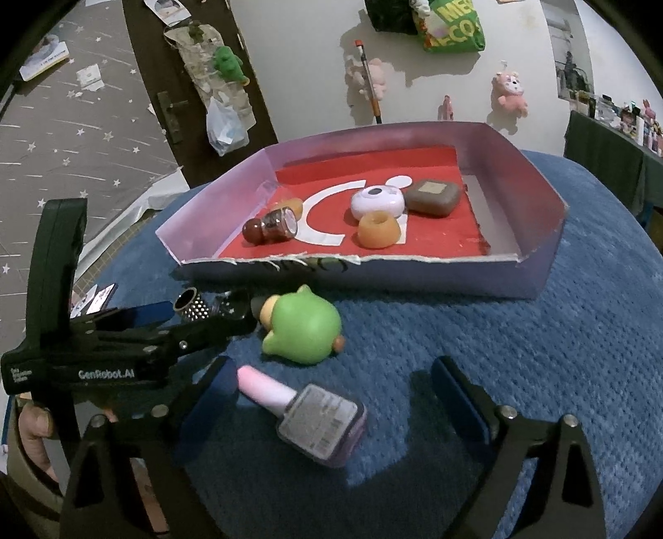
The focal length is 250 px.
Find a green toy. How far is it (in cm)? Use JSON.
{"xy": [302, 322], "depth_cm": 12.7}
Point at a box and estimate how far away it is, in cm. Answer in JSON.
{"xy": [519, 212], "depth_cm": 15.7}
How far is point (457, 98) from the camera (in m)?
0.929
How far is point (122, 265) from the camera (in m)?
0.377
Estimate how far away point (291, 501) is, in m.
0.089
